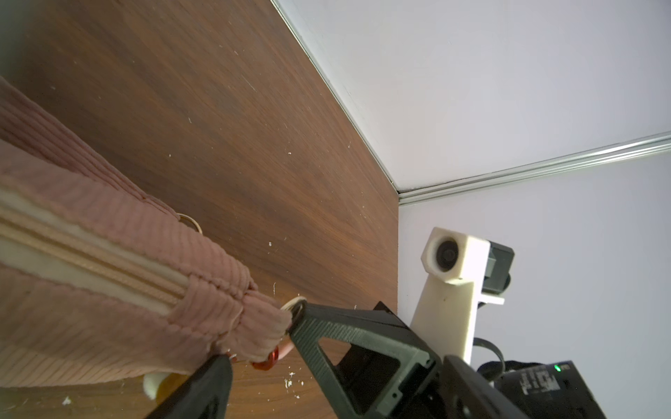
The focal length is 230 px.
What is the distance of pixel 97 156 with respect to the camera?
157 millimetres

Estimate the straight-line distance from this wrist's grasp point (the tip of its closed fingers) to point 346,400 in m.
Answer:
0.057

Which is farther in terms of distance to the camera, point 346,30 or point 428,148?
point 428,148

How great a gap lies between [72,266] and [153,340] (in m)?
0.033

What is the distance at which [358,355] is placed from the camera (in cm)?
15.1

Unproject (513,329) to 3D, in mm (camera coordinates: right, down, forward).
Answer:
(399, 219, 523)

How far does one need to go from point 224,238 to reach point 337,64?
0.389 m

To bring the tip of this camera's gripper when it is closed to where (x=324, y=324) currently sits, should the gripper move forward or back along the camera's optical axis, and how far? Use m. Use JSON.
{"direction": "forward", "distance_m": 0.032}

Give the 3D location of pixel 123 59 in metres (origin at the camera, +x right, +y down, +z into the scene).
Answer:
(-0.167, -0.122, 0.184)

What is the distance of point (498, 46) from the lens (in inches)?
15.16

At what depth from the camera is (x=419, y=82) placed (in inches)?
18.13

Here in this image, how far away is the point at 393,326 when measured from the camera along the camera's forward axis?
0.150m

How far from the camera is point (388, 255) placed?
2.159 feet

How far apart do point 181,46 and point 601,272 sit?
785 mm

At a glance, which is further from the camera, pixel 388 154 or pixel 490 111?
pixel 388 154

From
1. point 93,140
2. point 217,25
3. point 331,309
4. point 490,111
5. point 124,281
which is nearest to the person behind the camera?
point 124,281

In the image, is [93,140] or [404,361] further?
[93,140]

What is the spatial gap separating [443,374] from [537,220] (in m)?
0.671

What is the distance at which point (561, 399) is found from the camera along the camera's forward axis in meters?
0.146

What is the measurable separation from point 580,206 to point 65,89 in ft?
2.759

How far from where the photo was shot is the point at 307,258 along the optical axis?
353mm

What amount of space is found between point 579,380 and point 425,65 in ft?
1.514

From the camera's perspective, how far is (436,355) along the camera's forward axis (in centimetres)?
15.0

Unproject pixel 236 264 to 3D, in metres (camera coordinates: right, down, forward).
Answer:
(-0.044, 0.017, 0.104)

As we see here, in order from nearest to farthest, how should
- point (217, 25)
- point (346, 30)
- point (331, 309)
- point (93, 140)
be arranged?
point (331, 309)
point (93, 140)
point (217, 25)
point (346, 30)

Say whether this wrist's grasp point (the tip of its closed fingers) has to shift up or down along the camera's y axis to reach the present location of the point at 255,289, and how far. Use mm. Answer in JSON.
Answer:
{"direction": "up", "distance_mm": 22}

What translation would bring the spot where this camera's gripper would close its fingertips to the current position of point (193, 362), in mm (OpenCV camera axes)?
(-53, -2, -7)
